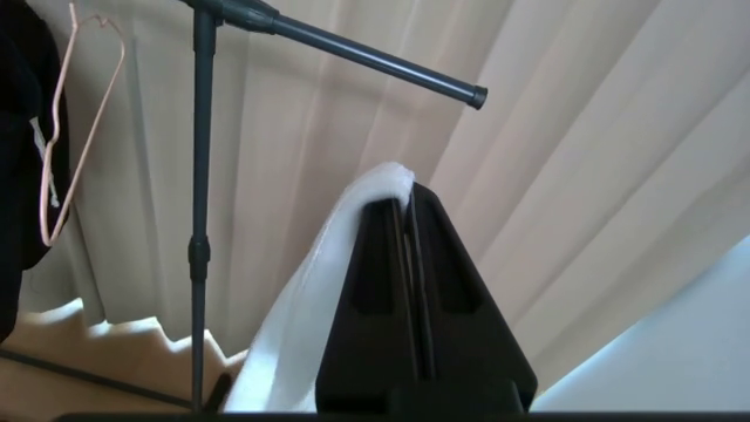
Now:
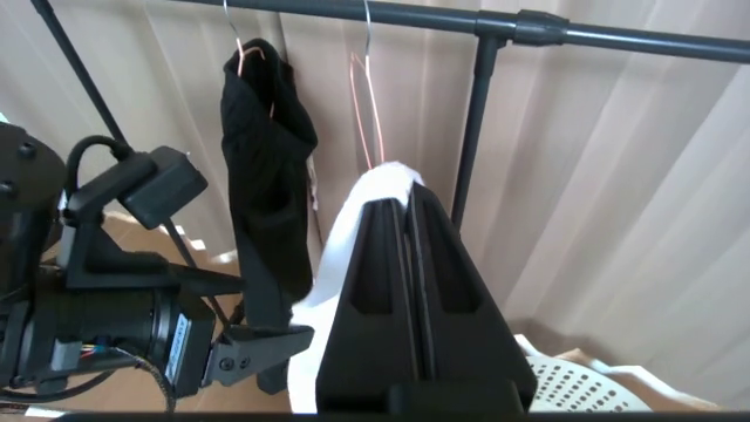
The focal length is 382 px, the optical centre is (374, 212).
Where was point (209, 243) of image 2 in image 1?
out of view
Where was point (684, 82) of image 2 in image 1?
[429, 120]
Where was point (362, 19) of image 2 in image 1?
out of view
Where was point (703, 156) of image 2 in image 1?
[447, 190]
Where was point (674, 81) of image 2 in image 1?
[422, 118]
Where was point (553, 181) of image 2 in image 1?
[332, 201]
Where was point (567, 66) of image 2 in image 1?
[338, 87]
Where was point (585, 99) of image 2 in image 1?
[354, 122]
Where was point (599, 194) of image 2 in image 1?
hidden
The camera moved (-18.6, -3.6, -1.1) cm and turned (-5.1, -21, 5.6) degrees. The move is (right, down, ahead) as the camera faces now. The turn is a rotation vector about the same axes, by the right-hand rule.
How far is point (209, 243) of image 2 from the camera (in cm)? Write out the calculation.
Same point in image 1: out of view, so can't triangulate
Depth by eye ≈ 164.6 cm
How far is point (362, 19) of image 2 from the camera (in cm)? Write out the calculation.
Same point in image 1: out of view, so can't triangulate
Depth by eye ≈ 44.8 cm
